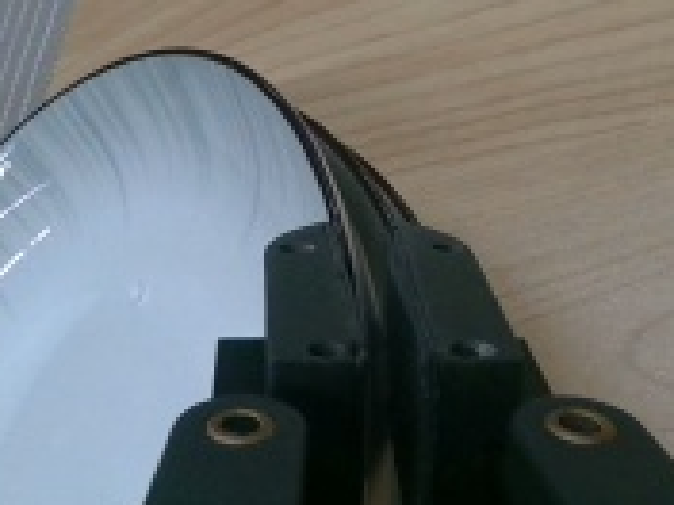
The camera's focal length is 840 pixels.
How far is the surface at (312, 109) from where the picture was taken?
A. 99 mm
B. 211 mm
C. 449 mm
B
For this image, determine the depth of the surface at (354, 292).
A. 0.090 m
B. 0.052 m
A
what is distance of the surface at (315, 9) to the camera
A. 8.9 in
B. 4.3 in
A
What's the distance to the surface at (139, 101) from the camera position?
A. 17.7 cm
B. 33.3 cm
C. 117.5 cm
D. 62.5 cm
A
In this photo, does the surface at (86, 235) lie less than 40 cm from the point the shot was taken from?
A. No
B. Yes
B
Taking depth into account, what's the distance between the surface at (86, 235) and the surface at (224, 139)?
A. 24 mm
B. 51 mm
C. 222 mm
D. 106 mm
B
